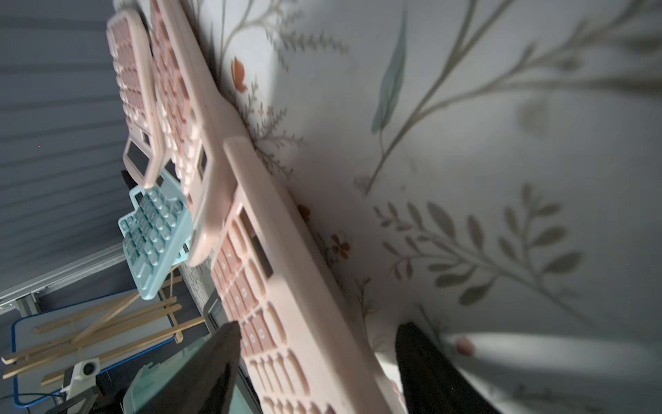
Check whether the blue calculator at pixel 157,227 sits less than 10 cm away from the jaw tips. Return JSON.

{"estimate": false}

